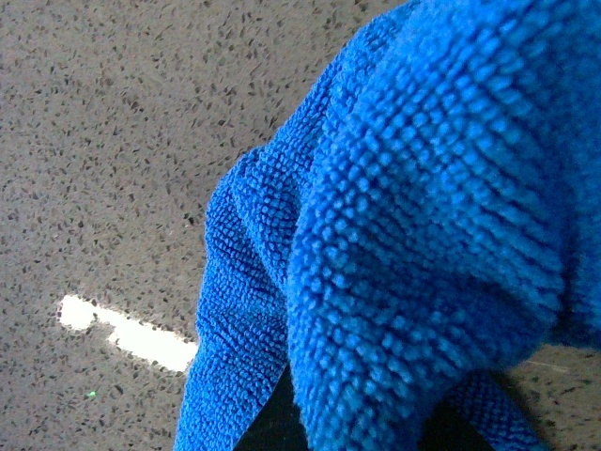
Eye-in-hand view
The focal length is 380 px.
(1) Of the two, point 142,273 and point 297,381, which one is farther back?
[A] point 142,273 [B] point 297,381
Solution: [A]
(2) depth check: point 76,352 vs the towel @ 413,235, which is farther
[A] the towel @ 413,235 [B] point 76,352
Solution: [B]
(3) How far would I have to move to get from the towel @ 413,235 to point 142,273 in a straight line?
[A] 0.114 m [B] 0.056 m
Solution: [A]
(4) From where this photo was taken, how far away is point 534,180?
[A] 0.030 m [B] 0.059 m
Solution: [B]
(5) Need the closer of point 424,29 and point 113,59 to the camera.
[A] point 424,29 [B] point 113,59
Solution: [A]
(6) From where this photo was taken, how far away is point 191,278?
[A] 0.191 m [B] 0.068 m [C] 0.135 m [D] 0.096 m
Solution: [C]
